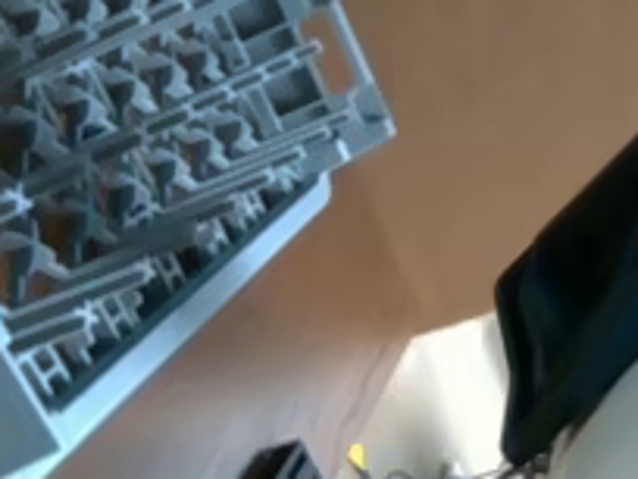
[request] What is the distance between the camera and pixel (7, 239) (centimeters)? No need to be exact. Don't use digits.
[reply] fifty-three centimetres
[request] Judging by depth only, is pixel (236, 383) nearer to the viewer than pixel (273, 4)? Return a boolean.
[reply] true
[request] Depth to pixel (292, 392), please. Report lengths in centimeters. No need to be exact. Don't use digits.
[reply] seventy-five centimetres
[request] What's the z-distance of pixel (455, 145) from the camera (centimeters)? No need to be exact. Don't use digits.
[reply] ninety-seven centimetres
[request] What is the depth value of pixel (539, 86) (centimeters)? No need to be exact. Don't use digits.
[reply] ninety-two centimetres
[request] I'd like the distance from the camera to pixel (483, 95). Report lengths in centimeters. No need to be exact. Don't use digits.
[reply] ninety-four centimetres
